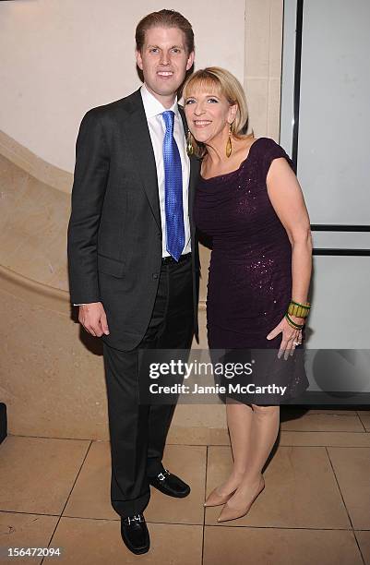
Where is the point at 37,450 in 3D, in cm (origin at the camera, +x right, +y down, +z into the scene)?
(-73, 83, 331)

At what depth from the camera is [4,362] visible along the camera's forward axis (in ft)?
11.0

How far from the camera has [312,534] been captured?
271 cm

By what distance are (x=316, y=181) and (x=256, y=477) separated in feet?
4.94

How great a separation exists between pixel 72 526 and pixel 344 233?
195 centimetres

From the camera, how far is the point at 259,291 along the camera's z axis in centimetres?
258

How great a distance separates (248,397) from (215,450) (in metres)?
0.71

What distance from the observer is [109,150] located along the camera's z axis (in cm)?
241

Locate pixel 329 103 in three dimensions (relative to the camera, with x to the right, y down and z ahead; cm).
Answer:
(72, -88, 333)

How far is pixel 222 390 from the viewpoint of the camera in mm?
2873

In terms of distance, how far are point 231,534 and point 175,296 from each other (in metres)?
0.98

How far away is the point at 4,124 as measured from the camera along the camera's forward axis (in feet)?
10.7

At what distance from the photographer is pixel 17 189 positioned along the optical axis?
3320 millimetres

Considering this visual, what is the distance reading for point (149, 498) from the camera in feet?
9.10

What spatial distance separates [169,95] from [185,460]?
174 centimetres

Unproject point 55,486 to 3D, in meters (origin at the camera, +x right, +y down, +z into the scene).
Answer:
(-0.58, 0.92, 3.03)

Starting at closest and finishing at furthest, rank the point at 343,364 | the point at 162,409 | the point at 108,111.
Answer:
the point at 108,111 → the point at 162,409 → the point at 343,364

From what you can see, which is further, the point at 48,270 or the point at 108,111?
the point at 48,270

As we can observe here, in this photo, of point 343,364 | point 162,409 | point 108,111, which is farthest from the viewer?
point 343,364

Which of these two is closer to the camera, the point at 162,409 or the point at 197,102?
the point at 197,102

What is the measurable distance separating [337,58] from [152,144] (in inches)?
50.8

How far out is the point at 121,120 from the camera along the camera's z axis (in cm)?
242
